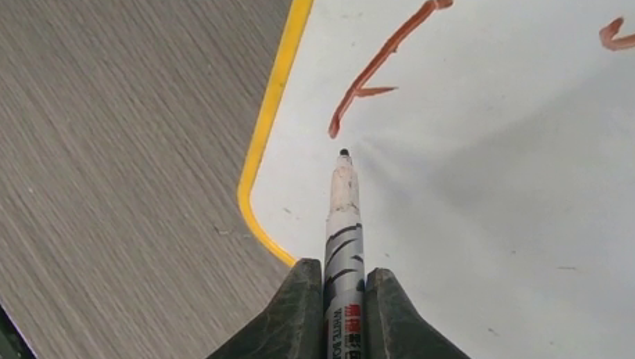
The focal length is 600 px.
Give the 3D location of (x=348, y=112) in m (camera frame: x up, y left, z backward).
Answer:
(0.021, -0.010, -0.191)

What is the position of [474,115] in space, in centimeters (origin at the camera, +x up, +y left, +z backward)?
(1.7, -4.4, -16.4)

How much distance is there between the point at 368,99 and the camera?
183 mm

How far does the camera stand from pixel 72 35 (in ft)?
0.989

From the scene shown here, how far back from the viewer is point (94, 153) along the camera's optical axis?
0.300 m

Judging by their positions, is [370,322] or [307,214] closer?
[370,322]

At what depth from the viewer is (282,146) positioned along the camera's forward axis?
0.720ft

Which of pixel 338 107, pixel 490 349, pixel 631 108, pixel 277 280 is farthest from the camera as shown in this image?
pixel 277 280

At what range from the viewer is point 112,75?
29.8cm

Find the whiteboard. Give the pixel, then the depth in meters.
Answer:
(610, 215), 0.157 meters

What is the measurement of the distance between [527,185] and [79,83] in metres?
0.224

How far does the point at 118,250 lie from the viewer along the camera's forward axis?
29.8 cm

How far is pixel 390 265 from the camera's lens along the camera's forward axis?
226mm

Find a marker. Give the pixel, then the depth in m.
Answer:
(343, 215), 0.156 m

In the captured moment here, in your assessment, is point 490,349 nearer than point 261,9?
Yes

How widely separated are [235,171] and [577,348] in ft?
0.557

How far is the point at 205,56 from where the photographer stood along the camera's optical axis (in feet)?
0.955

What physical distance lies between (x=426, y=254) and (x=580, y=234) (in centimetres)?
5.9

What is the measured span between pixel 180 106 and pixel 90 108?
4.5cm
